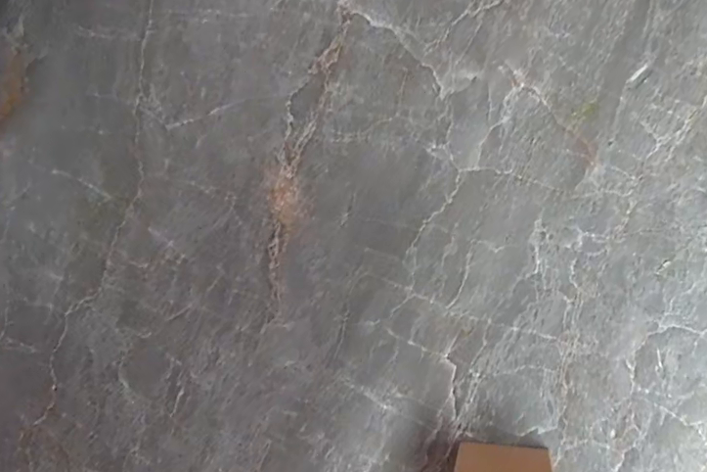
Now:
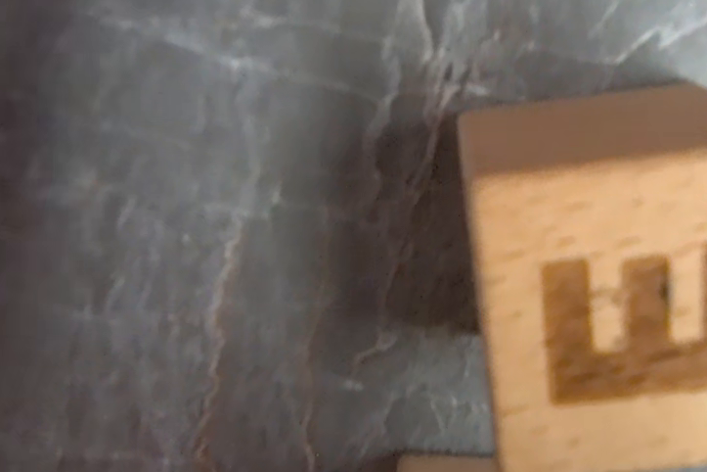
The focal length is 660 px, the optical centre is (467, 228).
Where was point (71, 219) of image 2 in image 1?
[309, 449]
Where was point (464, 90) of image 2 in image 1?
[464, 433]
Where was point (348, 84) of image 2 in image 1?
[423, 422]
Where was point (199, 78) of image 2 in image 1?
[371, 409]
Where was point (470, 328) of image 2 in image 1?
out of view
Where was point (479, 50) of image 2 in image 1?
[471, 421]
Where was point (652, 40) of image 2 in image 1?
[535, 430]
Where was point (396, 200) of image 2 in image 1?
[431, 469]
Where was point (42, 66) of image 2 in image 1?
[319, 393]
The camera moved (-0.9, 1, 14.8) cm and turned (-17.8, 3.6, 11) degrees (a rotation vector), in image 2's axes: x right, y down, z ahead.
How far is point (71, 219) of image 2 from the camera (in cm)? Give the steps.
Match in image 1: (309, 449)
Lens distortion: small, but non-square pixels can throw off triangulation
Estimated depth ≈ 8.5 cm
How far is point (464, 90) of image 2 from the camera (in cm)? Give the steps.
Match in image 1: (464, 433)
Lens distortion: small, but non-square pixels can throw off triangulation
Estimated depth ≈ 8.2 cm
